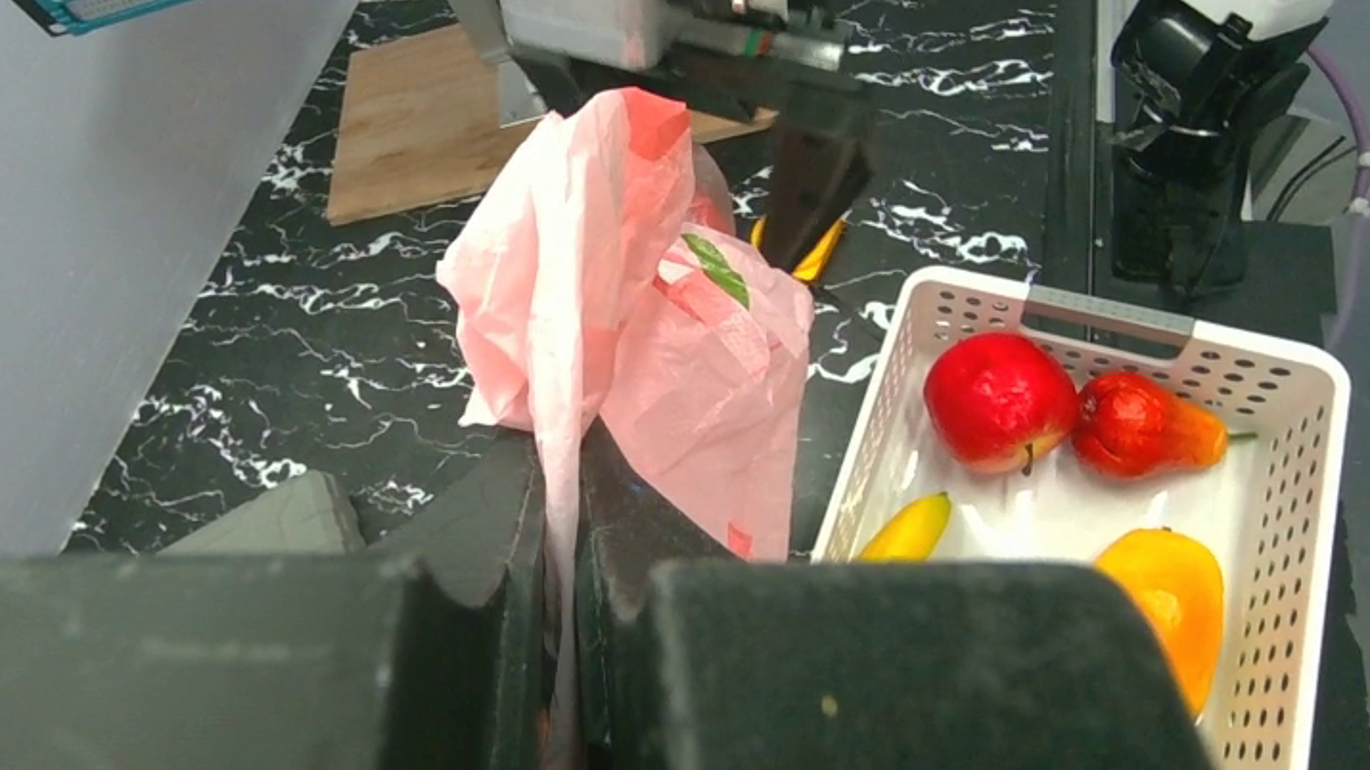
A vertical line sweeps across the photo from right to left. Which does it reach last, the handle or the banana?
(1) the banana
(2) the handle
1

After releasing the banana, which way in the camera image should the wrist move to get to the handle, left or right?
(1) left
(2) right
2

Looking at a transparency of this image from the side where it reads correctly, is the apple to the left or right?
(1) right
(2) left
1

With the gripper at the image centre, which of its sides is more likely to bump the basket located at column 1254, row 506, right or left?
(1) right
(2) left
1

Moving the basket located at column 1254, row 506 away from the photo's centre by pushing: which side is the pusher on, right or left?
(1) right
(2) left
2

